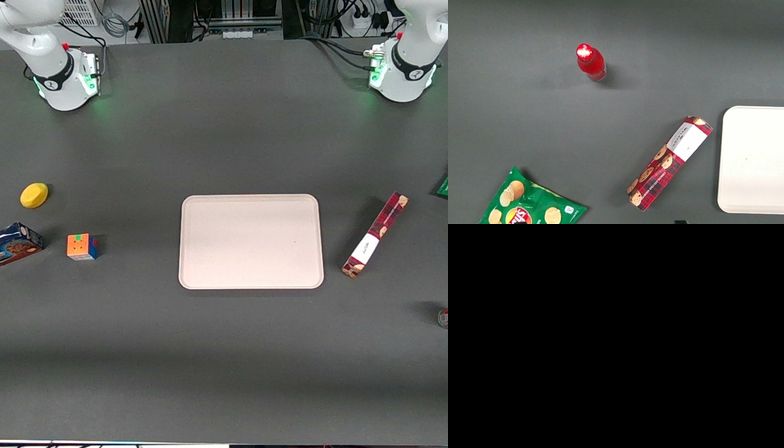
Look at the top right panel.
From the fingertips, the distance to the box at 670,164 comes to 386 millimetres.
